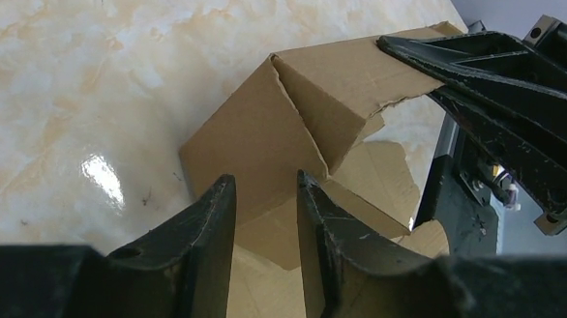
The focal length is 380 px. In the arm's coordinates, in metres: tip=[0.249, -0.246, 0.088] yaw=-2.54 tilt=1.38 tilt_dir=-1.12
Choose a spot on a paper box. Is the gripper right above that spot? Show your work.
Paper box: pixel (303, 113)
Spot straight below the gripper: (180, 218)
Error right in the picture: about 0.004 m
Error up in the picture: about 0.024 m
Picture right, in the arm's axes = (cos(yaw), sin(yaw)) = (cos(-2.54), sin(-2.54)) = (-0.824, -0.566)
Picture up, in the arm's axes = (-sin(yaw), cos(yaw)) = (0.566, -0.824)
Move = error right * picture right + error up * picture up = 0.004 * (-0.824, -0.566) + 0.024 * (0.566, -0.824) = (0.010, -0.022) m
Target = tip + move = (0.249, -0.246) + (0.010, -0.022) = (0.259, -0.268) m
Length of the move = sqrt(0.010^2 + (-0.022)^2) = 0.024 m
Lined up (within 0.02 m)? 0.024 >= 0.02, so no
